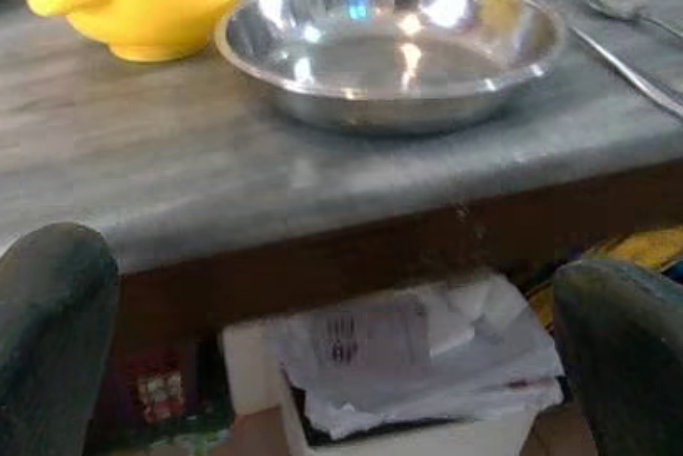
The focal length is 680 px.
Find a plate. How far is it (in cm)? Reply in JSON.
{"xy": [391, 39], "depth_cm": 34.3}
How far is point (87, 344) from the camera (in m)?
0.087
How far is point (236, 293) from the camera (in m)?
0.266
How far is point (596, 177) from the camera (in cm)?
28.3
